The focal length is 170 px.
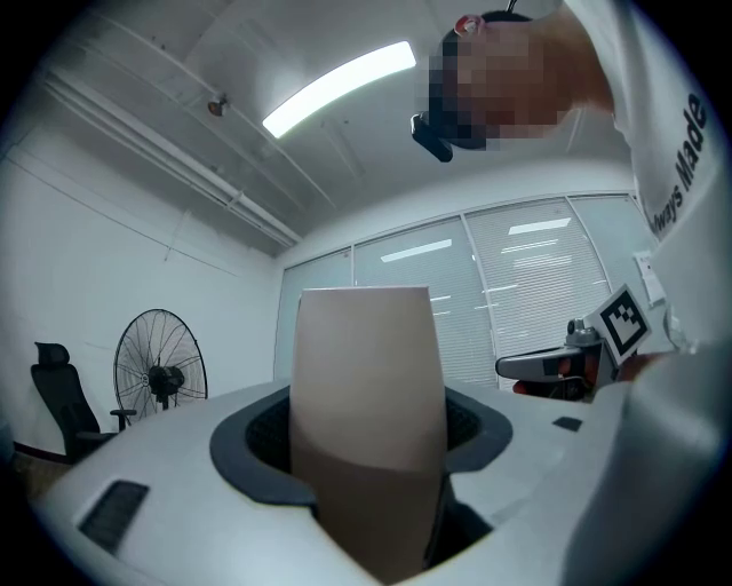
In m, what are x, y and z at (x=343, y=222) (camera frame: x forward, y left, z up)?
(2.118, 0.295, 0.891)

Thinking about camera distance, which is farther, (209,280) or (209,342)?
(209,280)

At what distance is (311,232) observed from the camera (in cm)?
236.2

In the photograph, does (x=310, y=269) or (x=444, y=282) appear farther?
(x=310, y=269)

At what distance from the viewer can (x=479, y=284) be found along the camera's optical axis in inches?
48.01

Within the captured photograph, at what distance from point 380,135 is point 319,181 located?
3.808 feet

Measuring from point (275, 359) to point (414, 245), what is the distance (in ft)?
6.87

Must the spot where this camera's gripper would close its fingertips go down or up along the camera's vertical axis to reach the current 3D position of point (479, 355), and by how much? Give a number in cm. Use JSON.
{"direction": "down", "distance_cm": 40.4}

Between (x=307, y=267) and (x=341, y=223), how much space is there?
72.1 centimetres

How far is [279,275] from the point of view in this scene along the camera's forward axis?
238.7 cm

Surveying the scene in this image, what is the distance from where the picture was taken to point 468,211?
4.631 feet

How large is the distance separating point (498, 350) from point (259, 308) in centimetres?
264.8

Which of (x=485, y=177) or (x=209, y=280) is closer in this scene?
(x=485, y=177)

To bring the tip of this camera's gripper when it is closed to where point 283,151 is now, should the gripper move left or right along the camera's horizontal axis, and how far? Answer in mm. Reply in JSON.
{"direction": "left", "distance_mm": 866}

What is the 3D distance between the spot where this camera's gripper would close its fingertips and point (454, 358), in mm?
1292

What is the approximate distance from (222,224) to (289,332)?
1.73 meters

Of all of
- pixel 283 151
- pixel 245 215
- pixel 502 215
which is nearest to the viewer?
pixel 502 215

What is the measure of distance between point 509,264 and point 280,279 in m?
2.67

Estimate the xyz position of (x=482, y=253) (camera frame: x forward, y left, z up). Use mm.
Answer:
(1275, -968, 322)

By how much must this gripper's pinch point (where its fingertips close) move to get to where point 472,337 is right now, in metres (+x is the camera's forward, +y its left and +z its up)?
(1.022, -0.773, -0.280)

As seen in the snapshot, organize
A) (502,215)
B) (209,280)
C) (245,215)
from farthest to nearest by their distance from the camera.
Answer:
(245,215) → (209,280) → (502,215)

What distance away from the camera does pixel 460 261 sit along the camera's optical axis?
1341 millimetres

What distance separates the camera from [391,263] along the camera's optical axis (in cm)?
162.5

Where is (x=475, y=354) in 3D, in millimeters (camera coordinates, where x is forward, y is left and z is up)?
(1088, -784, -452)

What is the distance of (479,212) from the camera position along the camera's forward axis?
137.6cm

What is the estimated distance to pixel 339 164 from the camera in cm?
218.4

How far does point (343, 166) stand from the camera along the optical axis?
2.22 metres
